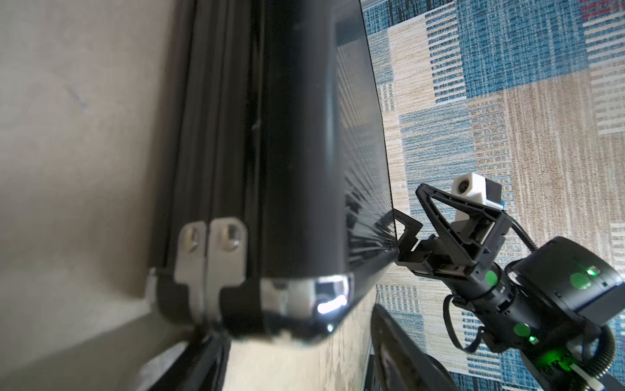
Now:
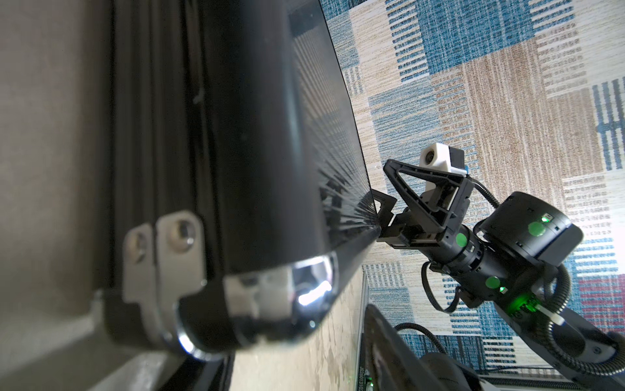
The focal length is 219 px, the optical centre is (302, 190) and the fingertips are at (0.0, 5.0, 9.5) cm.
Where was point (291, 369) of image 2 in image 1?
[302, 376]
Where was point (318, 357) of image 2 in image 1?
[327, 370]
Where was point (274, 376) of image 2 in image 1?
[286, 379]
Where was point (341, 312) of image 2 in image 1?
[352, 329]
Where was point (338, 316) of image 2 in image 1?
[348, 332]
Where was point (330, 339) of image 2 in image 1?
[339, 354]
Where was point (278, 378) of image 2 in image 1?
[289, 382]
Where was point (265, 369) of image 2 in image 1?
[279, 370]
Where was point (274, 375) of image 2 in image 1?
[286, 378]
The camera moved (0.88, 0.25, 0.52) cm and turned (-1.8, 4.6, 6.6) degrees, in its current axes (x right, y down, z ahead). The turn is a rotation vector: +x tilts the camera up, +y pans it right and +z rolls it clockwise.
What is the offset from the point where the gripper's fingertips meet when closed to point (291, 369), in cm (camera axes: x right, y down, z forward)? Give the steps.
In image 1: (302, 376)
Lens distortion: small, but non-square pixels can throw off triangulation
Depth by eye ≈ 15.4 cm
Right of the camera ≈ -0.7 cm
Down from the camera ≈ 11.9 cm
From the fingertips = (right, down, depth) - fingertips = (-0.7, 11.9, 15.4) - (0.0, 5.0, 9.5) = (-0.7, 6.9, 5.9) cm
Is that point where the fingertips would close? no
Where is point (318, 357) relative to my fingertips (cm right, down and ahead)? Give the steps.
In image 1: (327, 370)
Lens distortion: small, but non-square pixels can throw off triangulation
Depth by eye ≈ 20.1 cm
Right of the camera ≈ 1.5 cm
Down from the camera ≈ 14.4 cm
From the fingertips = (right, down, depth) - fingertips = (1.5, 14.4, 20.1) - (0.0, 5.0, 9.5) = (1.5, 9.4, 10.6) cm
Is that point where the fingertips would close? no
